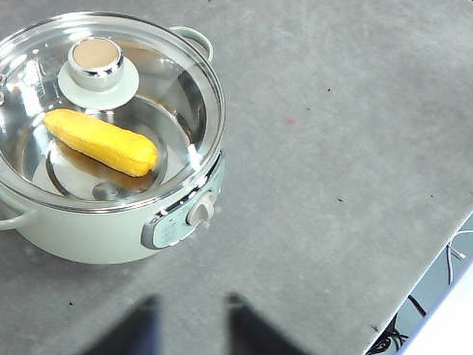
1. how long the corn in real life
[millimeters] Return JSON.
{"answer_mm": 131}
2. Planning a pinch grasp: is the corn narrower than the 20mm finger gap? Return JSON.
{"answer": false}
3. Distance, the pot @ (87, 242) to the lid @ (170, 77), in millimeters? Return JSON.
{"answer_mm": 204}
4. I need to know which is nearer the camera, the lid or the pot. Return JSON.
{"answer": "pot"}
